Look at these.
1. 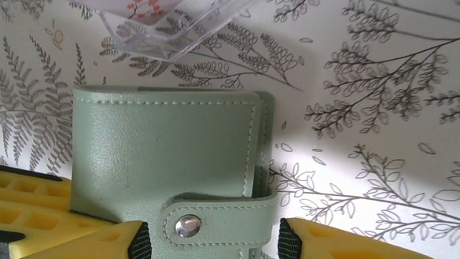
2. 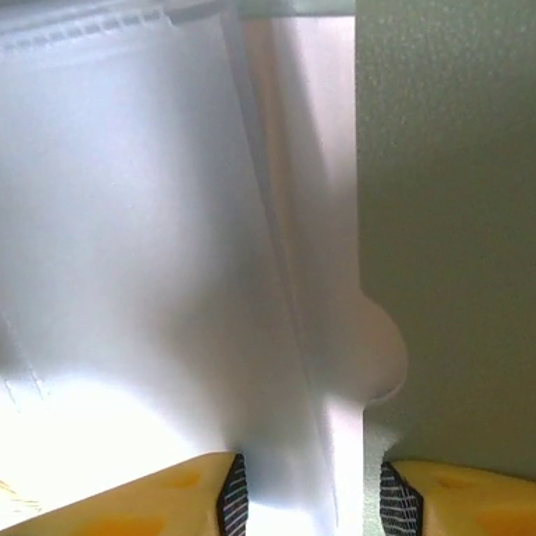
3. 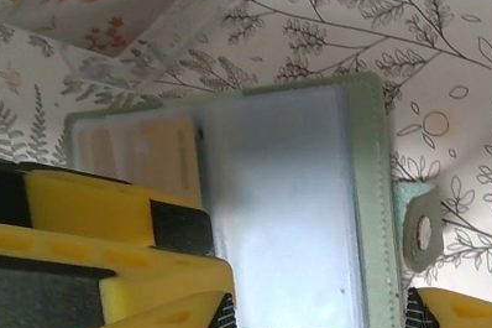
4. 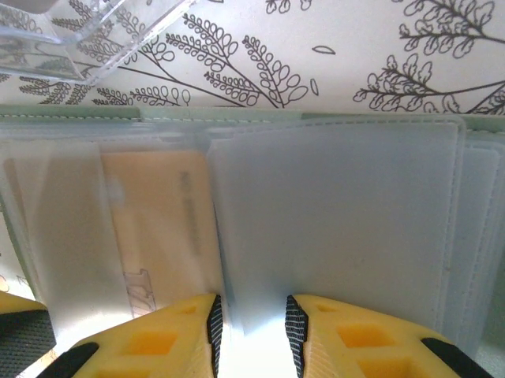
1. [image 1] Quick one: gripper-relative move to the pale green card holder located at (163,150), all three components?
Left: 0.018 m, up: 0.013 m, forward: 0.026 m
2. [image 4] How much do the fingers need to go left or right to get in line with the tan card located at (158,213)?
Left: 0.027 m
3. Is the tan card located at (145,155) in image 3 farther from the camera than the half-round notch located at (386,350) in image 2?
Yes
